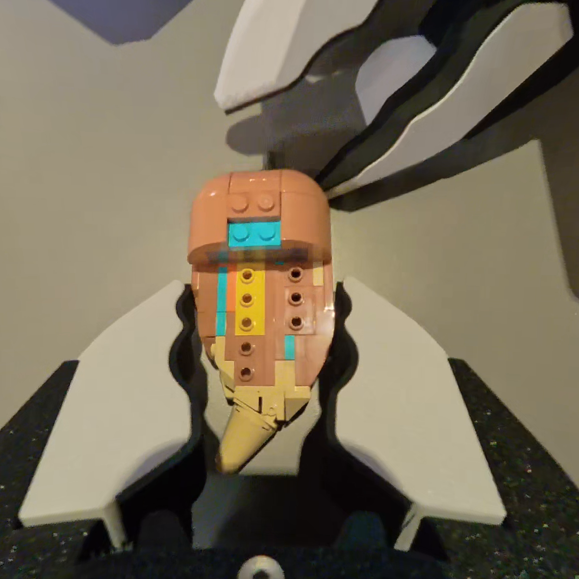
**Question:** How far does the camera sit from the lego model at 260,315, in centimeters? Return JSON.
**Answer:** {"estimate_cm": 12.5}

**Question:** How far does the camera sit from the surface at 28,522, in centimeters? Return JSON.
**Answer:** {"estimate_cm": 5.6}

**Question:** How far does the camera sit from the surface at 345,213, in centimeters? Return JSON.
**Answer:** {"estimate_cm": 16.2}

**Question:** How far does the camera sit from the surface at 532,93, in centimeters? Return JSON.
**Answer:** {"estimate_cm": 14.6}

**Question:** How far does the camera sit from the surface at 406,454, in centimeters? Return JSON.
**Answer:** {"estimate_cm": 7.0}

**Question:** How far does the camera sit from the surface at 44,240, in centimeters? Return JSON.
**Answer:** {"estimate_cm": 15.1}

